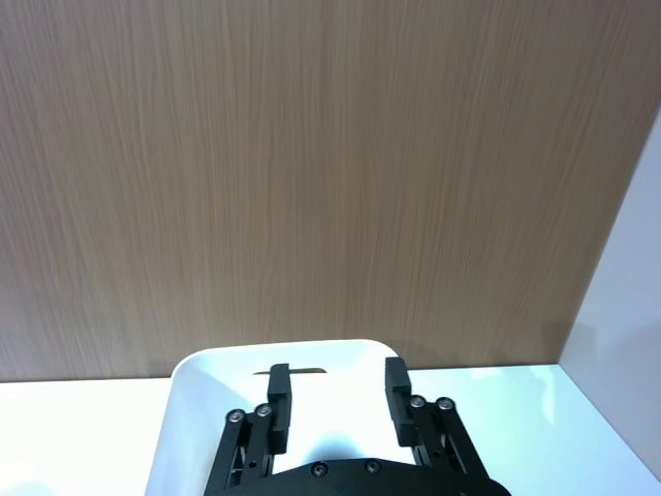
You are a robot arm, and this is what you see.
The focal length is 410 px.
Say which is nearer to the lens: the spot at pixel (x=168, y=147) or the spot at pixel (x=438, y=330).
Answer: the spot at pixel (x=168, y=147)
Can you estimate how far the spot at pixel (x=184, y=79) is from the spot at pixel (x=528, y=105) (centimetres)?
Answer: 30.8cm
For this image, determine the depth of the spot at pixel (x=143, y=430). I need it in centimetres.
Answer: 41.8cm
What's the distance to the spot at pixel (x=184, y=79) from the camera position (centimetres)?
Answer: 34.0cm
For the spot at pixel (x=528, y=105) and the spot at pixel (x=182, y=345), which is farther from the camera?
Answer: the spot at pixel (x=182, y=345)
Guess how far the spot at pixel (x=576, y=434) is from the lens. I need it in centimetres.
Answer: 43.9cm
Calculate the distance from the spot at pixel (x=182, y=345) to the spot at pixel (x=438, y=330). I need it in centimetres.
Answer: 30.1cm
